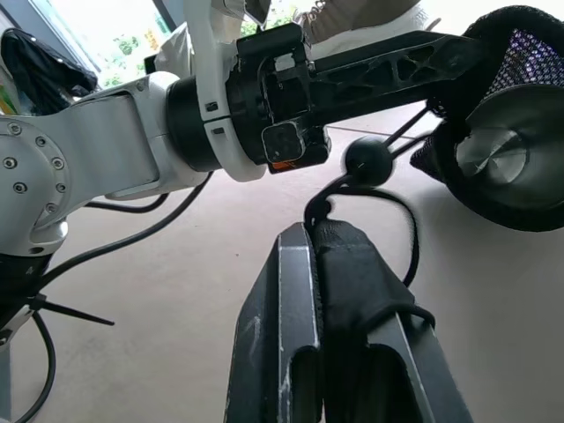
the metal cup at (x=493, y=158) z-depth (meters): 0.188
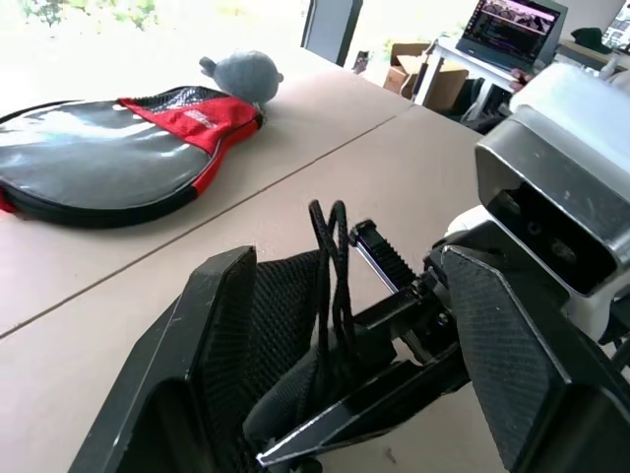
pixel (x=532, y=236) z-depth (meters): 0.111
